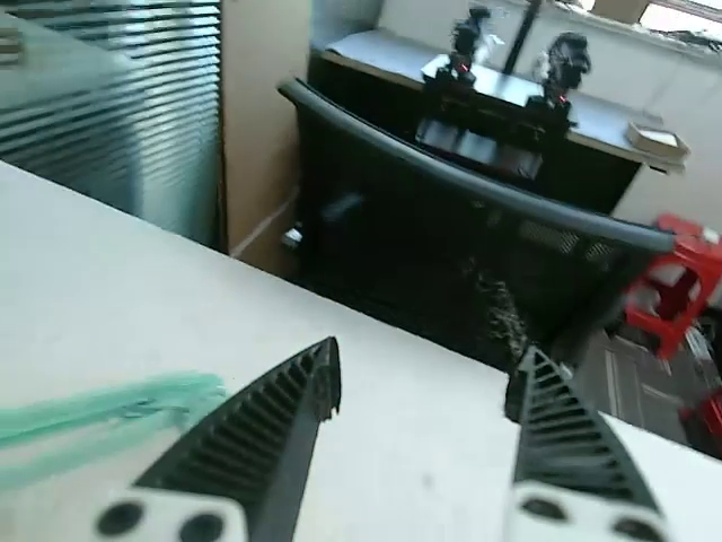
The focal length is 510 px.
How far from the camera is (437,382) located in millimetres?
508

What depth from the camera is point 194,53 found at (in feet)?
3.295

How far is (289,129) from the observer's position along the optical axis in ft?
4.393

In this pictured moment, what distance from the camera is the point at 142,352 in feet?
1.518

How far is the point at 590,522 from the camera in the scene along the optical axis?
0.238 ft

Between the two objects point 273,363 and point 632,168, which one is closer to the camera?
point 273,363

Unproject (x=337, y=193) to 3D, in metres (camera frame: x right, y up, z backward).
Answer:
(-0.045, 0.101, -0.663)

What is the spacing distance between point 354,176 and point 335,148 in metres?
0.045

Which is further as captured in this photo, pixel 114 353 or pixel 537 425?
pixel 114 353

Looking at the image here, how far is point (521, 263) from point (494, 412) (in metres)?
0.197

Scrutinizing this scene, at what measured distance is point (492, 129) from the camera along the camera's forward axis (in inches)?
47.73

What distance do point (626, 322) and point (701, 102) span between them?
2.538 feet

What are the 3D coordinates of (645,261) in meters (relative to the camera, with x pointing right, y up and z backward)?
(0.284, 0.010, -0.530)

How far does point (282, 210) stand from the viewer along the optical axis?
1.478 m

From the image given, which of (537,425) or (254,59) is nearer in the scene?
(537,425)

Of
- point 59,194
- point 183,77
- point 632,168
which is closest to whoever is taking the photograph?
point 59,194

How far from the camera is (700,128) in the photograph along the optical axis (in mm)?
1634

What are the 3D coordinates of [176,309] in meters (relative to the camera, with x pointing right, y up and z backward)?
(-0.196, -0.039, -0.512)

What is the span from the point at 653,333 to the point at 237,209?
59.56 inches

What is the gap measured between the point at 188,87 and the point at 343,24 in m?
0.605

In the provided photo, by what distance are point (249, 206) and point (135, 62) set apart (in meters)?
0.439

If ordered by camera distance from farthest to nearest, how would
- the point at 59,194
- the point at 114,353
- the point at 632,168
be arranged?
the point at 632,168 → the point at 59,194 → the point at 114,353

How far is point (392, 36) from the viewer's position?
1683 millimetres
